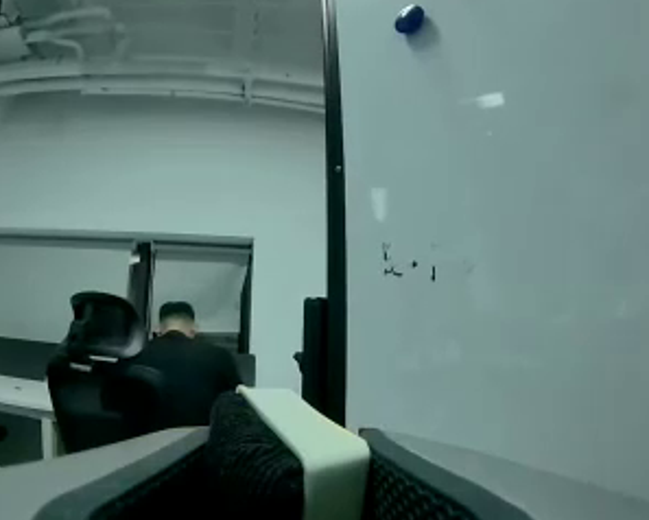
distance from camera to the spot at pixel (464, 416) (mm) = 183
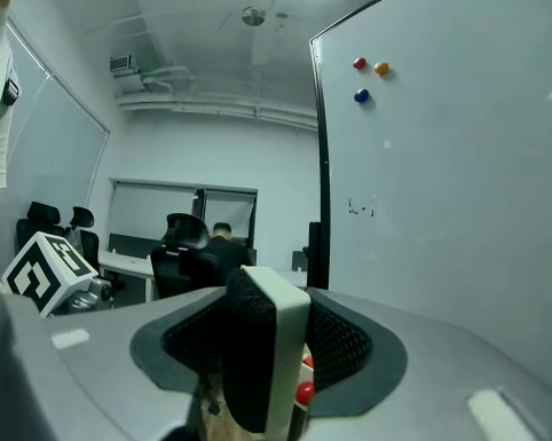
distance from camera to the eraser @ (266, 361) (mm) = 83
